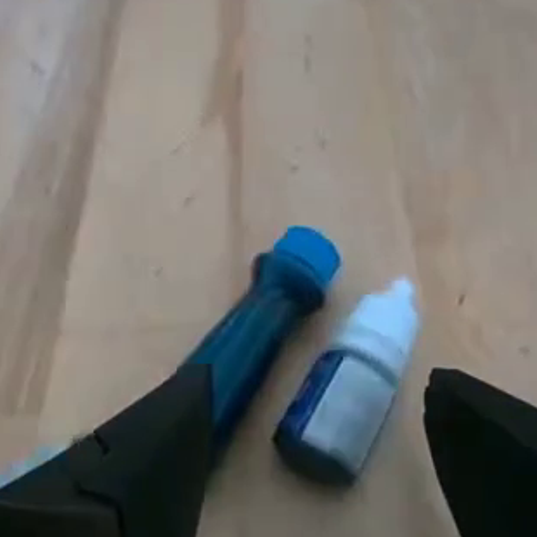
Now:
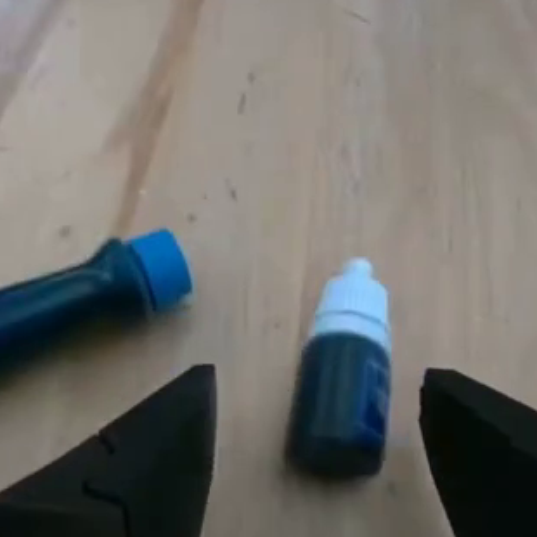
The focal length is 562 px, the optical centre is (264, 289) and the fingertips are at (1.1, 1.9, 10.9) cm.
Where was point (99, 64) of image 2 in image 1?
[171, 54]
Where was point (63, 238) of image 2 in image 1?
[190, 204]
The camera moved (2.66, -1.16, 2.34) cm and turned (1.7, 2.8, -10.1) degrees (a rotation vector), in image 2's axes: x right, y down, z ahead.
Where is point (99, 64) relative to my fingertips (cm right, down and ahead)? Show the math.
Match in image 1: (171, 54)
Lens distortion: small
Without the rotation = (171, 54) rotated by (-1.7, -2.8, 10.1) degrees = (185, 57)
Parallax in x = 185 − 99 = 86 px
Pixels from centre = 185 − 264 = -79 px
Depth = (focal length × move right − pixels from centre × move ahead) ÷ parallax = (562 × 2.66 − (-79) × 2.34) ÷ 86 = (1494.92 − (-184.86)) ÷ 86 = 1679.78 ÷ 86 = 19.5 cm
Right of the camera = (x − centre x) × depth ÷ focal length = (99 − 264) × 19.5 ÷ 562 = -5.7 cm
Down from the camera = (y − centre y) × depth ÷ focal length = (64 − 289) × 19.5 ÷ 562 = -7.8 cm
From the fingertips = (right, down, depth) − fingertips = (-5.7, -7.8, 19.5) − (1.1, 1.9, 10.9) = (-6.8, -9.7, 8.6) cm
Is that point where the fingertips would close? no
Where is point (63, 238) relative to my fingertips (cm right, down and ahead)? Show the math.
Match in image 1: (190, 204)
Lens distortion: small
Without the rotation = (190, 204) rotated by (-1.7, -2.8, 10.1) degrees = (177, 206)
Parallax in x = 177 − 63 = 114 px
Pixels from centre = 177 − 264 = -87 px
Depth = (focal length × move right − pixels from centre × move ahead) ÷ parallax = (562 × 2.66 − (-87) × 2.34) ÷ 114 = (1494.92 − (-203.58)) ÷ 114 = 1698.5 ÷ 114 = 14.9 cm
Right of the camera = (x − centre x) × depth ÷ focal length = (63 − 264) × 14.9 ÷ 562 = -5.3 cm
Down from the camera = (y − centre y) × depth ÷ focal length = (238 − 289) × 14.9 ÷ 562 = -1.4 cm
From the fingertips = (right, down, depth) − fingertips = (-5.3, -1.4, 14.9) − (1.1, 1.9, 10.9) = (-6.4, -3.3, 4.0) cm
Is that point where the fingertips would close? no
